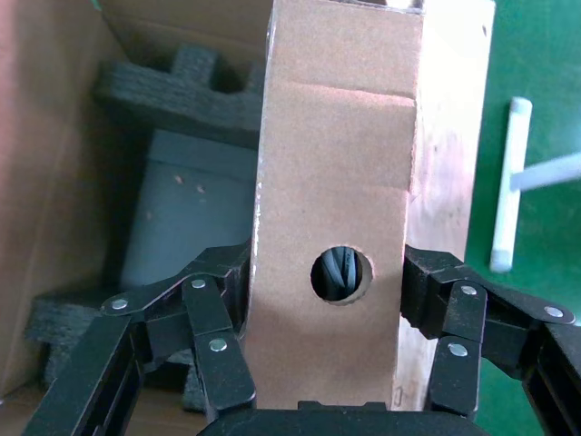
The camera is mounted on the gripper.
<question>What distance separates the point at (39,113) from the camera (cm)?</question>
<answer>Approximately 37.1 cm</answer>
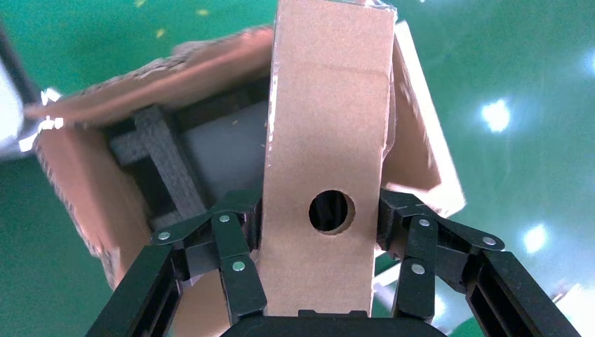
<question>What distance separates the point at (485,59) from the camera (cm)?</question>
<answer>Approximately 60.2 cm</answer>
